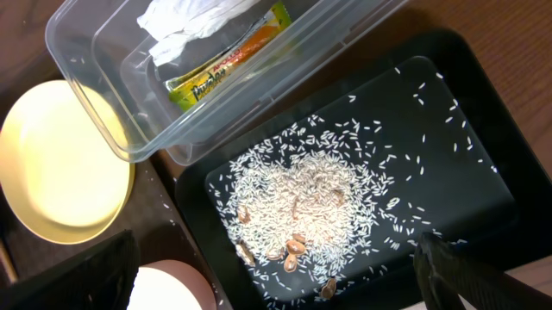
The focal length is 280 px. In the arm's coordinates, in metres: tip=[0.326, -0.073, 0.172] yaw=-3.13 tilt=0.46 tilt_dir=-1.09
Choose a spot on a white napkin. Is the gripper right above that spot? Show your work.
White napkin: pixel (178, 21)
Going straight down, the gripper lands at: (315, 187)
Offset right in the picture ~ -0.125 m
Offset up in the picture ~ 0.156 m
Picture right, in the arm's axes = (cos(yaw), sin(yaw)) = (cos(-3.13), sin(-3.13)) = (-1.000, -0.012)
Picture up, in the arm's axes = (-sin(yaw), cos(yaw)) = (0.012, -1.000)
Move = offset right * picture right + offset up * picture up = -0.125 * (-1.000, -0.012) + 0.156 * (0.012, -1.000) = (0.127, -0.154) m
Target = tip + move = (0.326, -0.073) + (0.127, -0.154) = (0.453, -0.227) m
Length of the move = sqrt(0.127**2 + (-0.154)**2) = 0.200 m
Lined up (within 0.02 m)? 0.200 >= 0.02, so no
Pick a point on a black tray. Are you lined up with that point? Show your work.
Black tray: pixel (509, 244)
Going straight down, the gripper lands at: (315, 187)
Offset right in the picture ~ 0.159 m
Offset up in the picture ~ -0.042 m
Picture right, in the arm's axes = (cos(yaw), sin(yaw)) = (cos(-3.13), sin(-3.13)) = (-1.000, -0.012)
Picture up, in the arm's axes = (-sin(yaw), cos(yaw)) = (0.012, -1.000)
Move = offset right * picture right + offset up * picture up = 0.159 * (-1.000, -0.012) + (-0.042) * (0.012, -1.000) = (-0.160, 0.040) m
Target = tip + move = (0.326, -0.073) + (-0.160, 0.040) = (0.166, -0.033) m
Length of the move = sqrt((-0.160)**2 + 0.040**2) = 0.165 m
Lined up (within 0.02 m)? 0.165 >= 0.02, so no
